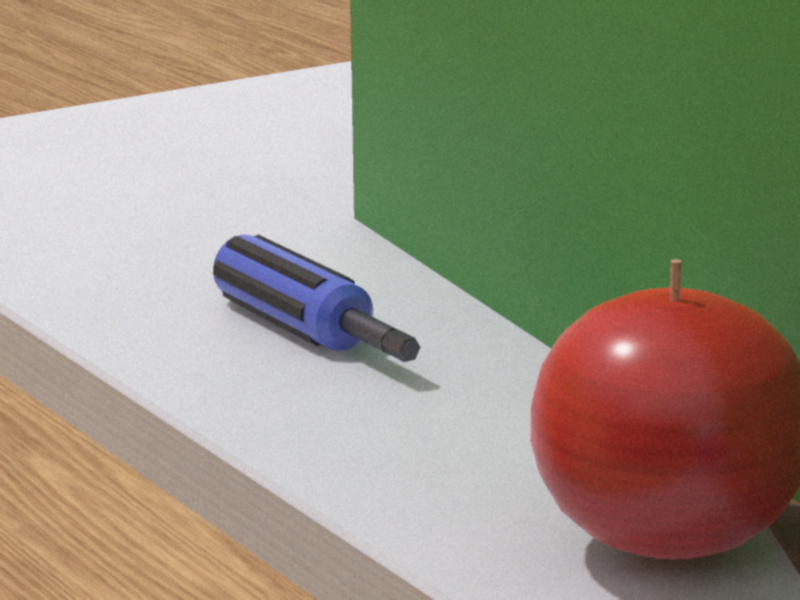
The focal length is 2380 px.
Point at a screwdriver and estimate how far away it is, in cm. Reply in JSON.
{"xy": [304, 297], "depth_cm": 75.0}
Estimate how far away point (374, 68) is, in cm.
85.0
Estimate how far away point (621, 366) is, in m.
0.574
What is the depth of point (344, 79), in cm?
109.1
